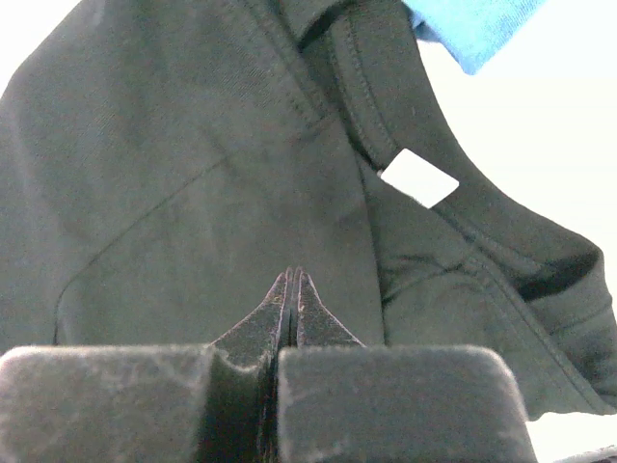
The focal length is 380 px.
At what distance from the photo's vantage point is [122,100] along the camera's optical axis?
161 millimetres

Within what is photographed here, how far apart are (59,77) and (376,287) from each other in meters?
0.17

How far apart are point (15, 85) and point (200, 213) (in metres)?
0.10

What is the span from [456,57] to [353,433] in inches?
5.03

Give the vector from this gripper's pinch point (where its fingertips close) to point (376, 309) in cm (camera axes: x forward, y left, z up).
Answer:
(2.8, -3.7, -1.6)

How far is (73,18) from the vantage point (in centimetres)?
15.3

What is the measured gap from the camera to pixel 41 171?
183mm

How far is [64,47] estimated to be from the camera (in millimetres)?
157

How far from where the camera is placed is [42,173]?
18.4 centimetres

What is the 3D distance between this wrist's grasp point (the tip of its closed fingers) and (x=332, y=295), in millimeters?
36

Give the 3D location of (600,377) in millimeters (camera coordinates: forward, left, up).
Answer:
(171, -133, -66)

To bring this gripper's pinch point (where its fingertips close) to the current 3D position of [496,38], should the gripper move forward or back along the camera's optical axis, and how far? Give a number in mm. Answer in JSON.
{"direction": "back", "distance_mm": 30}

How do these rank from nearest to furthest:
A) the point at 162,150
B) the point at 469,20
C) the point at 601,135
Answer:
the point at 469,20 → the point at 601,135 → the point at 162,150

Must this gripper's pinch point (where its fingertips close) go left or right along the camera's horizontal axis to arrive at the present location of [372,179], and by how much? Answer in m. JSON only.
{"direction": "right", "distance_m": 0.031}

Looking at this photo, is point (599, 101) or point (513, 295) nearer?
point (599, 101)

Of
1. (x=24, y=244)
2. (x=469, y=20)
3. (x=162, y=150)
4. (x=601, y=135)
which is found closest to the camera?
(x=469, y=20)

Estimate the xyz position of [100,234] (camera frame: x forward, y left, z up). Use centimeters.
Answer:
(19.6, 11.0, -0.1)

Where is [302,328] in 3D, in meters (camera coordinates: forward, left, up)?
(0.091, 0.002, -0.023)

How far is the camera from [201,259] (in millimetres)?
191

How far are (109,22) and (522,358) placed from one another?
21.9 cm

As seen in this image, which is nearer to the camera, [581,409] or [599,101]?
[599,101]

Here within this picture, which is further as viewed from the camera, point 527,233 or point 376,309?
point 376,309

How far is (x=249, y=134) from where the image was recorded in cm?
15.8

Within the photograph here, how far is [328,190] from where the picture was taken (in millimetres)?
160

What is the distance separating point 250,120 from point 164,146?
0.142 ft

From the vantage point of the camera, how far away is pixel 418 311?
174 mm

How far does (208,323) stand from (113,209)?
0.08m
